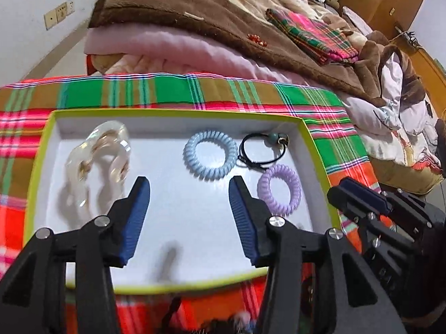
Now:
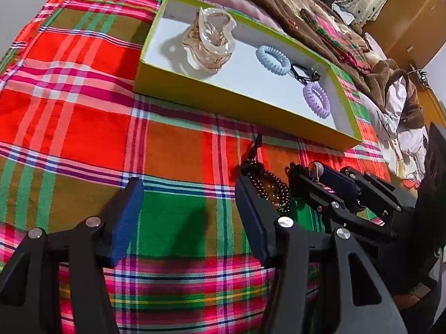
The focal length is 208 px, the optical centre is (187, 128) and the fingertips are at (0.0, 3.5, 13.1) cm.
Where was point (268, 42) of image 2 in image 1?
[203, 124]
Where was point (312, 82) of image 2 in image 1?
[273, 163]
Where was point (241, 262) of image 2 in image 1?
out of view
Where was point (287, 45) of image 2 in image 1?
[231, 119]
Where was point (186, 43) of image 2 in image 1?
[76, 191]
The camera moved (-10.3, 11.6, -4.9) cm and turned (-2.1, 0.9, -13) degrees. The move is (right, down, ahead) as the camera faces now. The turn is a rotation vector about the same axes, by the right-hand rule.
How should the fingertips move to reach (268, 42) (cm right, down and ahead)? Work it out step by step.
Match in image 1: (203, 124)
Lens distortion: too large to triangulate
Estimated depth ≈ 26.4 cm
Right of the camera ≈ 11.6 cm
Down from the camera ≈ -12.4 cm
Offset = (right, down, depth) − fingertips = (11.6, -12.4, 26.4) − (0.0, 3.5, 13.1) = (11.6, -15.9, 13.3) cm
Between the fingers? no
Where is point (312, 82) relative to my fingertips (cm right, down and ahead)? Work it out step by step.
Match in image 1: (273, 163)
Lens distortion: too large to triangulate
Estimated depth ≈ 26.7 cm
Right of the camera ≈ 18.7 cm
Down from the camera ≈ -6.9 cm
Offset = (right, down, depth) − fingertips = (18.7, -6.9, 26.7) − (0.0, 3.5, 13.1) = (18.7, -10.4, 13.6) cm
Between the fingers? no
